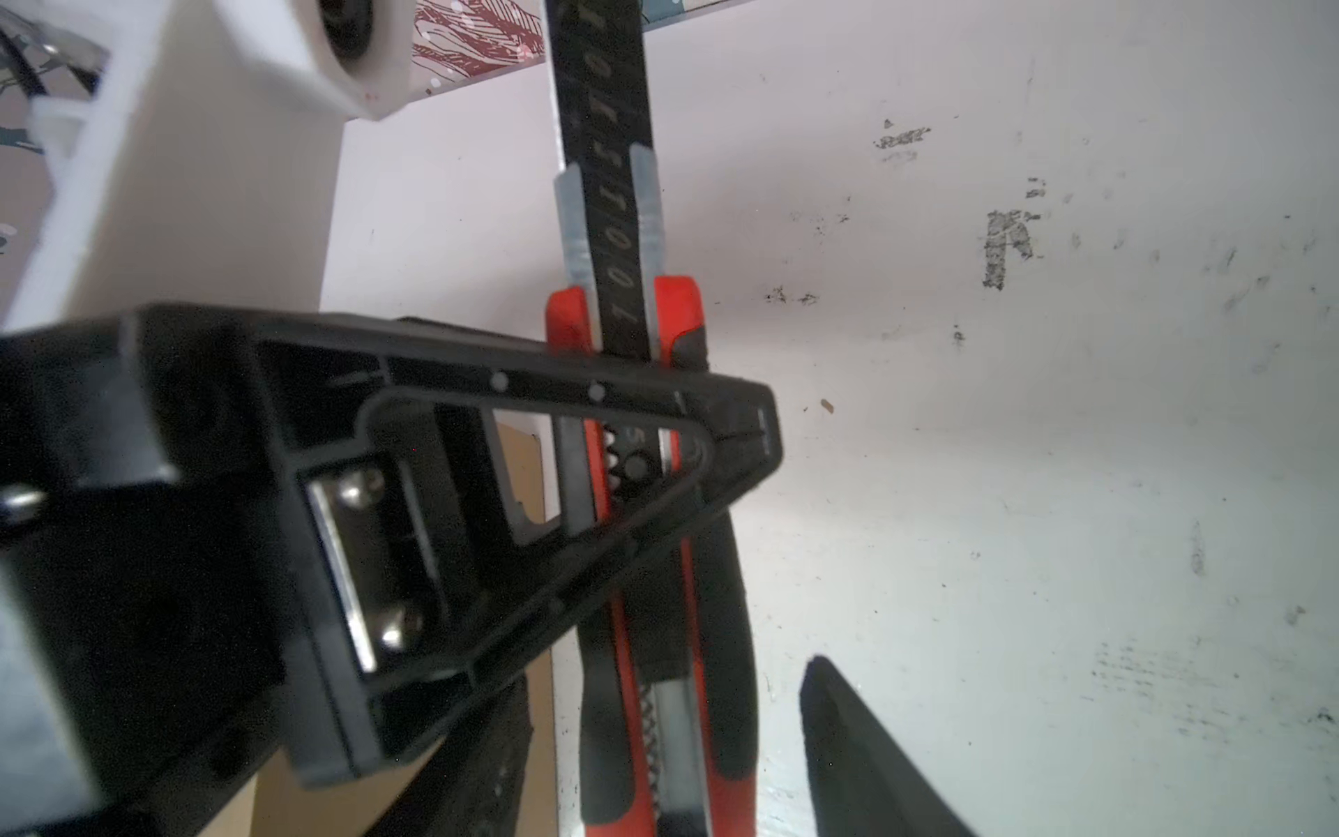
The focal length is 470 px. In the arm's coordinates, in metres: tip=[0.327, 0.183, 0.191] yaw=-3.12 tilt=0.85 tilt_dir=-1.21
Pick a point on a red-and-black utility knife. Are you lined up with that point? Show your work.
Red-and-black utility knife: at (644, 660)
Where the gripper would land if it went straight down: (662, 680)
Gap right in the image ≈ -0.003 m
Gap up in the image ≈ 0.004 m
Image right, in the arm's axes = (cos(yaw), sin(yaw)) = (cos(-3.12), sin(-3.12)) = (-1.000, -0.022)
Image up, in the arm's axes = (-sin(yaw), cos(yaw)) = (0.022, -1.000)
Move = gap right × image right + gap up × image up = -0.003 × (-1.000, -0.022) + 0.004 × (0.022, -1.000) = (0.003, -0.004) m
New position = tip + move = (0.327, 0.183) + (0.003, -0.004) = (0.330, 0.179) m
Distance to move = √(0.003² + (-0.004)²) = 0.005 m
Lined up (within 0.02 m)? 0.005 < 0.02, so yes
